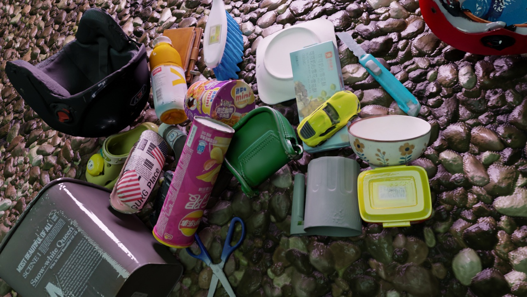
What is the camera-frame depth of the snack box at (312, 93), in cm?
62.1
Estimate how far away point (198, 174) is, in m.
0.587
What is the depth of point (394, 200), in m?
0.484
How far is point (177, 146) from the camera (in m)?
0.697
